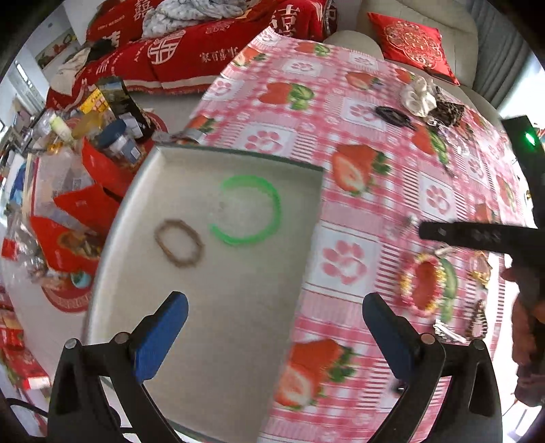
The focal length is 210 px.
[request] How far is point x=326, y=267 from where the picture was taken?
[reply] Around 0.204 m.
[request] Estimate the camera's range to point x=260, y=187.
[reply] Around 0.225 m.
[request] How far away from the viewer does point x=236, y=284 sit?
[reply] Around 0.196 m.
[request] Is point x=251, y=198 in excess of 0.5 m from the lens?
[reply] No.
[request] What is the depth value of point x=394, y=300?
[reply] Around 0.190 m.
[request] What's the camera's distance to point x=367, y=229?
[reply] Around 0.216 m.
